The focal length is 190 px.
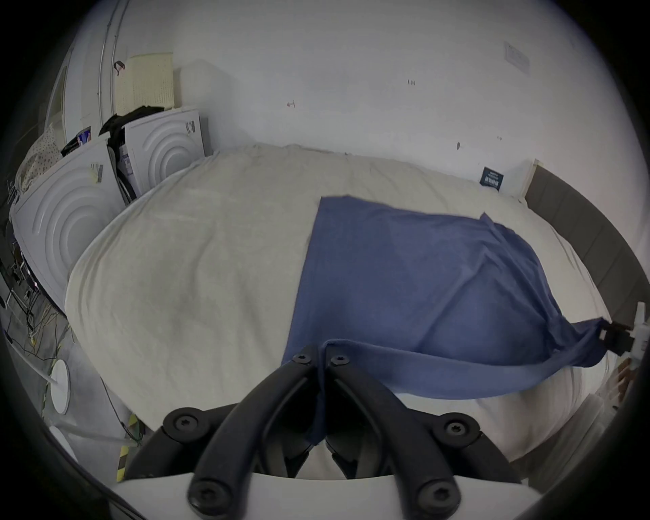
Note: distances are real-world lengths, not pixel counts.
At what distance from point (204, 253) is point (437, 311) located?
384mm

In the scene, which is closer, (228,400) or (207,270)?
(228,400)

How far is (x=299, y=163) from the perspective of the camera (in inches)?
26.73

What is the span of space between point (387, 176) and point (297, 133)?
2.235ft

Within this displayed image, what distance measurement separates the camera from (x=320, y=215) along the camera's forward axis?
39.1 cm

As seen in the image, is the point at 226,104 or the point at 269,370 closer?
the point at 269,370

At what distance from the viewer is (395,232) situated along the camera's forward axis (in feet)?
1.201

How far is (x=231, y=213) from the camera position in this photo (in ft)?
1.279

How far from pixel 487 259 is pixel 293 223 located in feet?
1.387

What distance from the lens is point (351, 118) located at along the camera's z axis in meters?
0.867

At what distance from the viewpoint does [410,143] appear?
0.887 metres

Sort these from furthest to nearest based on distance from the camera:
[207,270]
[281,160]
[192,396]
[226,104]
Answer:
[226,104] → [281,160] → [207,270] → [192,396]

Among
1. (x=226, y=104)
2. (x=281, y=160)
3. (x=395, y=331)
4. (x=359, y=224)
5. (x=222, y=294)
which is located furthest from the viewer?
(x=226, y=104)

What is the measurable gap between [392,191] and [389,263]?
0.315m

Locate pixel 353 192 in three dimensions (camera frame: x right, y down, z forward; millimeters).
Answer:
(74, -181, 486)

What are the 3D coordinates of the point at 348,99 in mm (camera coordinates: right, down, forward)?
(124, -868, 793)

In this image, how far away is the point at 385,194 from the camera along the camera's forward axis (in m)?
0.499

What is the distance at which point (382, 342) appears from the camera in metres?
0.211

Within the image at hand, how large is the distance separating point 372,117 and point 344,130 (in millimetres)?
173

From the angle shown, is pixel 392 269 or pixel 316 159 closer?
pixel 392 269

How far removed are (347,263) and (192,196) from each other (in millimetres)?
487

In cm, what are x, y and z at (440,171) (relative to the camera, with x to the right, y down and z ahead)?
(68.9, -53.7, 94.5)

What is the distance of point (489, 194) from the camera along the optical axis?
728mm
